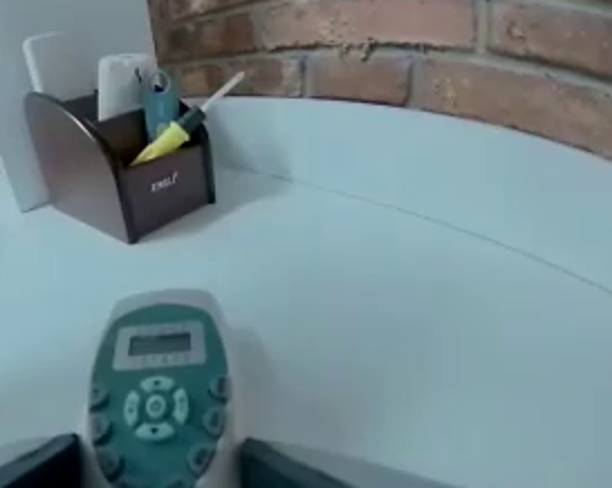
Q1. If I drew a straight line from the remote near (158, 421) to the organizer near (124, 173), how long would it be?
(A) 444 millimetres
(B) 287 millimetres
(C) 687 millimetres
(D) 185 millimetres
A1. (D) 185 millimetres

Q2. Could you check which is nearer to the camera, the organizer near (124, 173) or the remote near (158, 421)?
(A) the organizer
(B) the remote
A2. (B) the remote

Q3. Of the spot at pixel (449, 236) and the spot at pixel (149, 330), which sits deeper in the scene?
(A) the spot at pixel (449, 236)
(B) the spot at pixel (149, 330)
A3. (A) the spot at pixel (449, 236)

Q4. please estimate depth for the spot at pixel (424, 202)
(A) 209 millimetres
(B) 305 millimetres
A4. (B) 305 millimetres

Q5. Q: distance between the spot at pixel (436, 216) and the spot at pixel (424, 202)?
(A) 14 millimetres
(B) 31 millimetres
A5. (A) 14 millimetres

Q6. Judging from the image, how far is the spot at pixel (373, 390) from the spot at pixel (449, 236)?
(A) 172 millimetres
(B) 110 millimetres
A6. (A) 172 millimetres

Q7. How far away does the spot at pixel (151, 238) sit from the point where this was shot?
(A) 164 millimetres
(B) 370 millimetres
(C) 555 millimetres
(D) 246 millimetres
A7. (D) 246 millimetres

